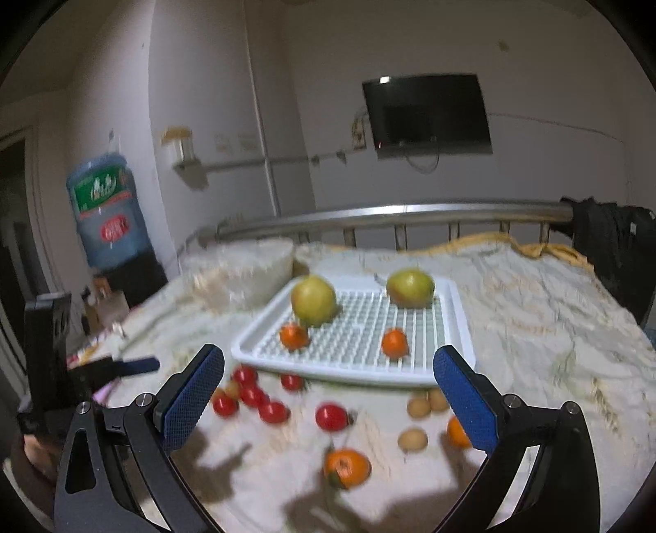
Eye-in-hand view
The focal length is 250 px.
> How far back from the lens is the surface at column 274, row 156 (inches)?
50.3 inches or so.
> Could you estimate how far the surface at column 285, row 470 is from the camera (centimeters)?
Approximately 18.4 centimeters.
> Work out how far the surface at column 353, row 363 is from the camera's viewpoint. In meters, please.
Around 0.304 meters.
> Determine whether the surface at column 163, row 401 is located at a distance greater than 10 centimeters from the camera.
No
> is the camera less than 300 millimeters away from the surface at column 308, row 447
Yes
